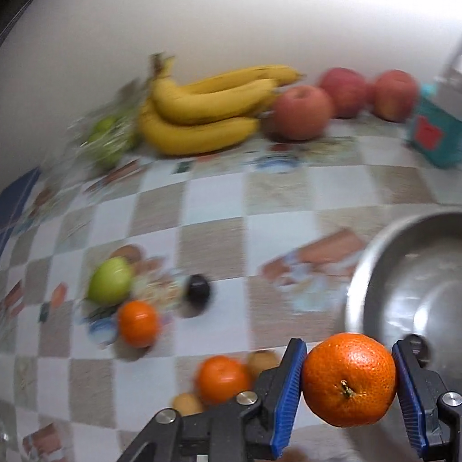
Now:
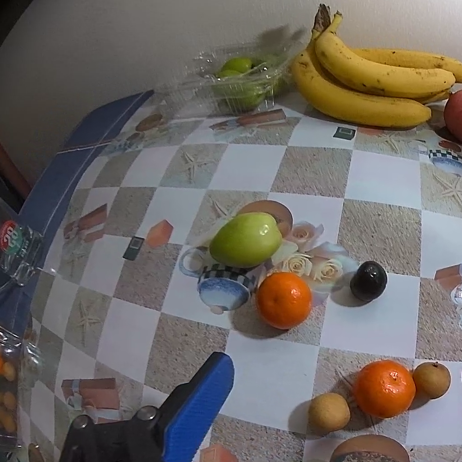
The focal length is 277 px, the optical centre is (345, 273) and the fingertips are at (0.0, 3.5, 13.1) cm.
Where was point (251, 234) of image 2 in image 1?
[107, 277]
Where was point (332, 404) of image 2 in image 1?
[180, 402]
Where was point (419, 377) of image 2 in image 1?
[252, 365]
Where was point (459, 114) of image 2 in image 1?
[280, 115]
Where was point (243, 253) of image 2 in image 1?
[107, 294]
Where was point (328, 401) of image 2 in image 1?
[178, 399]
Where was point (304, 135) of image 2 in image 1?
[152, 179]
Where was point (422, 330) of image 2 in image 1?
[252, 323]
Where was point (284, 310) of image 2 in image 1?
[134, 332]
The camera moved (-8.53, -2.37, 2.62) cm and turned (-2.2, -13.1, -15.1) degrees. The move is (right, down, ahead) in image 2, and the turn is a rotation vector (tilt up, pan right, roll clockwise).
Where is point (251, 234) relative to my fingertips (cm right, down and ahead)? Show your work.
In image 1: (107, 277)
Lens distortion: too large to triangulate
Depth: about 18.3 cm
Right of the camera: about -6.5 cm
Down from the camera: about -2.7 cm
From the fingertips = (right, down, depth) - fingertips = (-6.5, -2.7, 18.3) - (0.0, 3.5, 13.1) = (-6.5, -6.2, 5.2) cm
Would closing now pinch that exact spot? no
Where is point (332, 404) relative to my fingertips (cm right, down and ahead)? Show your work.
In image 1: (180, 402)
Lens distortion: too large to triangulate
Depth: about 15.1 cm
Right of the camera: about -0.8 cm
Down from the camera: about 7.8 cm
From the fingertips = (right, down, depth) - fingertips = (-0.8, 7.8, 15.1) - (0.0, 3.5, 13.1) = (-0.8, 4.3, 2.0) cm
Would closing now pinch that exact spot? no
